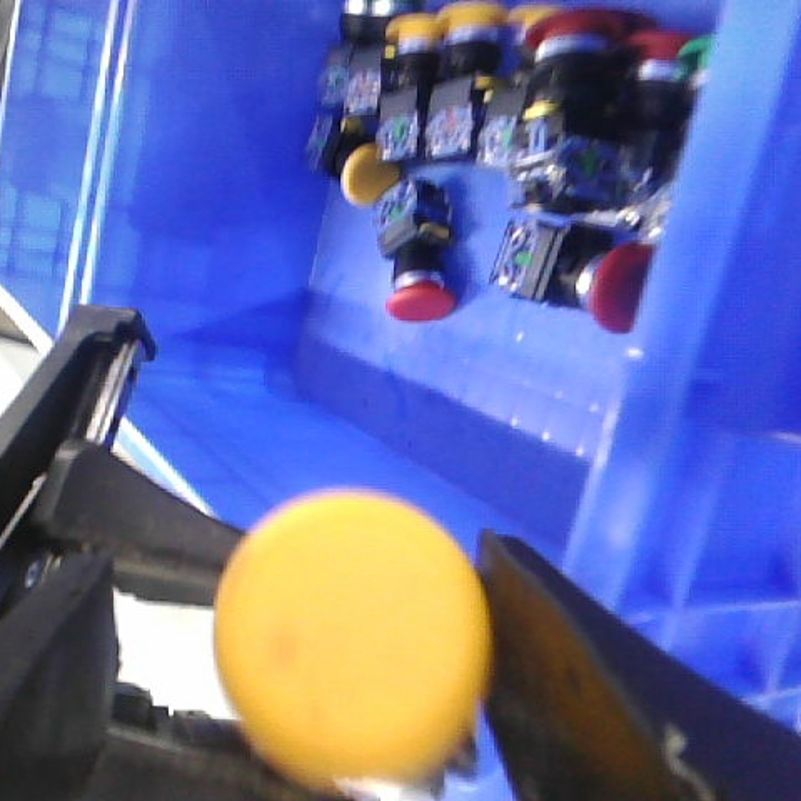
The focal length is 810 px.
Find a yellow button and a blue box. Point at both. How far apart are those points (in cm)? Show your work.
Yellow button: pixel (354, 616), depth ≈ 10.5 cm
Blue box: pixel (646, 454), depth ≈ 16.2 cm
Gap in the image plane ≈ 6.4 cm
Depth gap = 16.2 - 10.5 = 5.7 cm
Straight-line distance = √(gap in the image plane² + depth gap²) = √(6.4² + 5.7²) = 8.6 cm
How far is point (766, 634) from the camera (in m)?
0.202
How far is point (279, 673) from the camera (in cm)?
10.3
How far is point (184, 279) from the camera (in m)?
0.550
